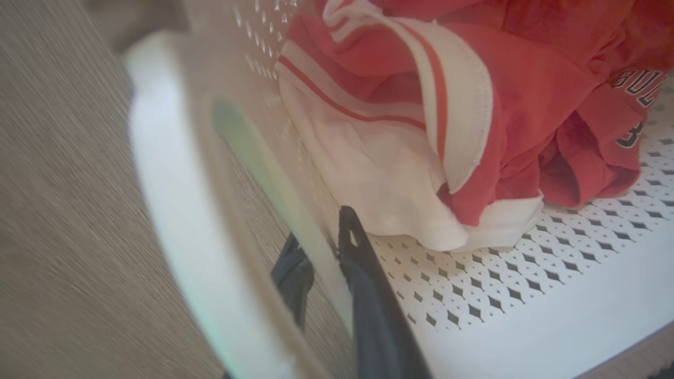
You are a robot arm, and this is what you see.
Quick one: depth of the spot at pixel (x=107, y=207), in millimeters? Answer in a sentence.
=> Seen from the camera, the spot at pixel (x=107, y=207) lies at a depth of 215 mm.
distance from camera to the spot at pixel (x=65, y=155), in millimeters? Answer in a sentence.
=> The depth of the spot at pixel (x=65, y=155) is 195 mm.
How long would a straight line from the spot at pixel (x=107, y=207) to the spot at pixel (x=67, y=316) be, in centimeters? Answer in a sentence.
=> The straight-line distance between the spot at pixel (x=107, y=207) and the spot at pixel (x=67, y=316) is 14.0 cm.
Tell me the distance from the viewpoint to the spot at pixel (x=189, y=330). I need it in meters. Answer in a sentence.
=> The z-distance from the camera to the spot at pixel (x=189, y=330) is 0.276 m.
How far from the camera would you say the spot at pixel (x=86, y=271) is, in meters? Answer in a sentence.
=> The spot at pixel (x=86, y=271) sits 0.232 m from the camera.
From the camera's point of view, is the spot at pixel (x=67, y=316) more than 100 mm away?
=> Yes.
